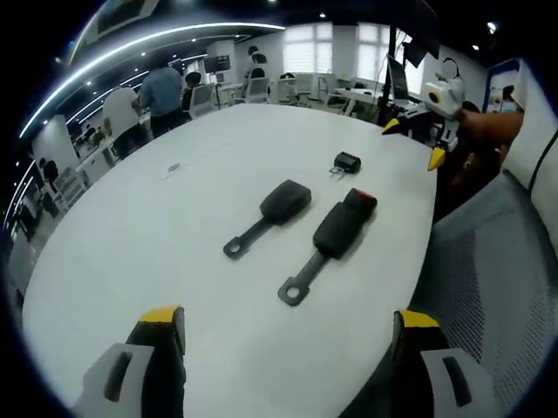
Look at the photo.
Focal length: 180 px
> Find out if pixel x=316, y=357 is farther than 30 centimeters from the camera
No
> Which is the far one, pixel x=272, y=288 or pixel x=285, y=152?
Pixel x=285, y=152
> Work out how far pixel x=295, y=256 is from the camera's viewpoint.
24 centimeters
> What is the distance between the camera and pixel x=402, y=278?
21 centimeters
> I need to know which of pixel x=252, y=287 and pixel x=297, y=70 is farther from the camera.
Pixel x=297, y=70
